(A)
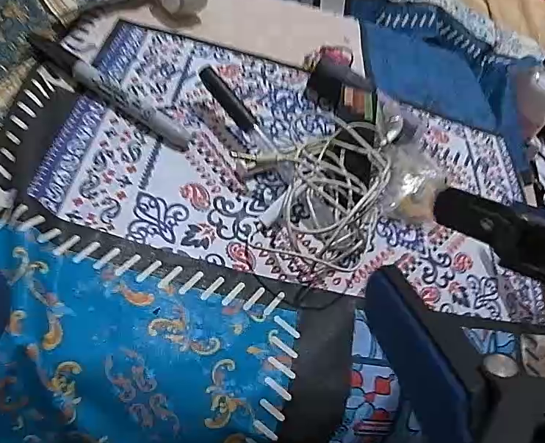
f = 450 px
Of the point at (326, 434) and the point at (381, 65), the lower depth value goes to the point at (326, 434).
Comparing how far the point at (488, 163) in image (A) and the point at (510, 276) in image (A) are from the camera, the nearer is the point at (510, 276) in image (A).
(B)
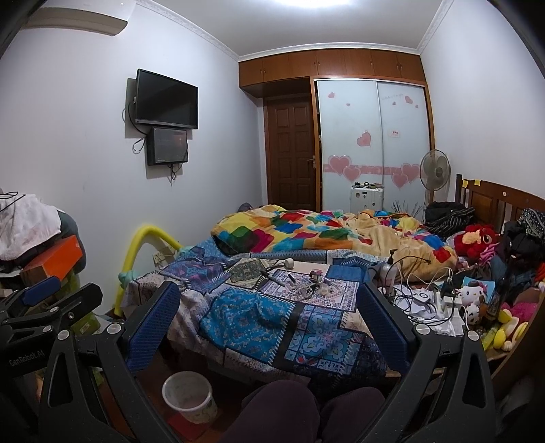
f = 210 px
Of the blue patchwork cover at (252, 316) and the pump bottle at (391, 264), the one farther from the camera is the pump bottle.
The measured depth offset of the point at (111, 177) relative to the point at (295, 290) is 0.382 meters.
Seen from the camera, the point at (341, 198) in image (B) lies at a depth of 2.412 meters.
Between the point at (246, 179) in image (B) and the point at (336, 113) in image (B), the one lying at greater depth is the point at (246, 179) in image (B).
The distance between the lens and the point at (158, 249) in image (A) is 0.202 meters.
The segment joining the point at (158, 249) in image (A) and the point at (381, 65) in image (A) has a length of 0.241 meters.
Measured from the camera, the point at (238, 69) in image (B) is 2.341 meters away.
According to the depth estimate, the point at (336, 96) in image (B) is 2.076 meters from the camera.
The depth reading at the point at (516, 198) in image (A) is 0.302 meters.
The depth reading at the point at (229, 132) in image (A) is 0.254 meters.
